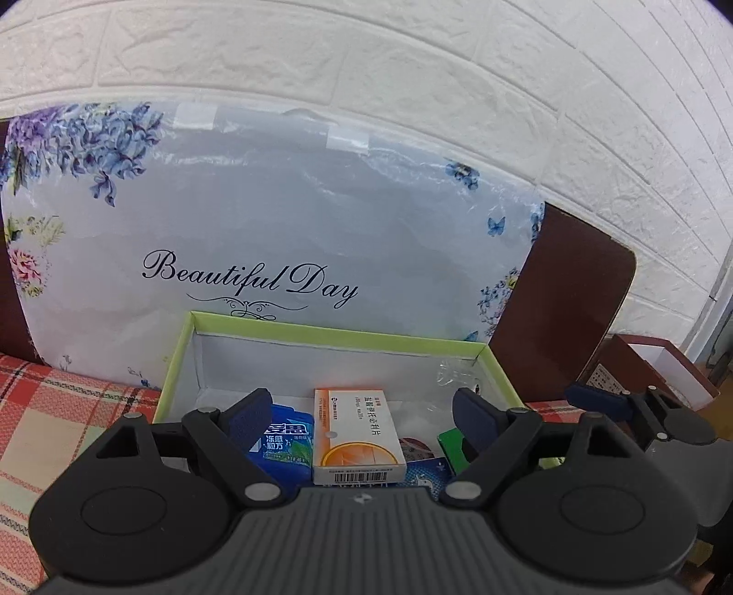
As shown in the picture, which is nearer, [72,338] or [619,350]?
[72,338]

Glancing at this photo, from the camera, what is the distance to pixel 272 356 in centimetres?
28.8

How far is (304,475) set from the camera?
8.06 inches

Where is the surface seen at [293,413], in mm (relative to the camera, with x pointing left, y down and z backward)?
(51, 77, -243)

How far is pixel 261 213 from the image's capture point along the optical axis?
0.741ft

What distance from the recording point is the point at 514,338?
13.73 inches

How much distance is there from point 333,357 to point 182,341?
0.13 metres

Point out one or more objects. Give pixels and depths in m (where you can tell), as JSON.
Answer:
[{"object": "flowered board", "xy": [284, 220], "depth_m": 0.232}, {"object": "checked cloth", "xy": [55, 412]}, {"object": "green box", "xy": [330, 337], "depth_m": 0.288}, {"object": "blue gum tin", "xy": [284, 444], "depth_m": 0.217}]

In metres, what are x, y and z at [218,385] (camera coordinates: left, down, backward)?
(0.135, 0.071, -0.298)

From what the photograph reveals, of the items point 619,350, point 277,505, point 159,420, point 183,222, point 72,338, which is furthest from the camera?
point 619,350

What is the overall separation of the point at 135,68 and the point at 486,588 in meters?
0.32

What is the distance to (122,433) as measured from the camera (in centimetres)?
7.5

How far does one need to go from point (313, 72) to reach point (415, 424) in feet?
1.09

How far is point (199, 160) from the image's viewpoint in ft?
0.64

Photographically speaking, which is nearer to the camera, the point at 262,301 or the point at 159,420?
the point at 159,420

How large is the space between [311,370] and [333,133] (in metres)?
0.20

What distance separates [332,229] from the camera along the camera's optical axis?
0.797ft

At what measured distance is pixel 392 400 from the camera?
1.135 feet
